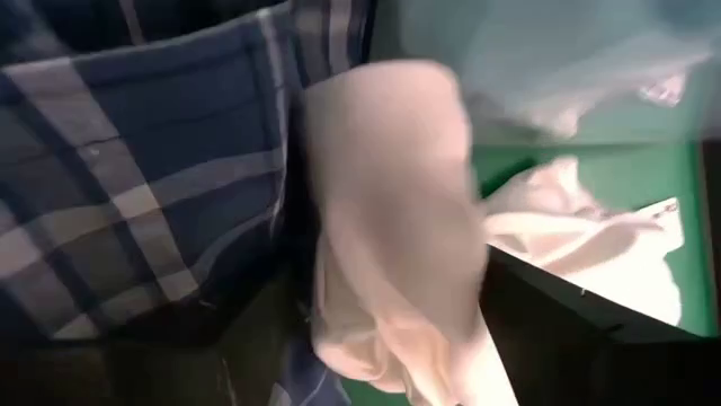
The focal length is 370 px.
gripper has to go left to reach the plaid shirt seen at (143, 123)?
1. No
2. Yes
2
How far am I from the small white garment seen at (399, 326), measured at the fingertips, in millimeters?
21 millimeters
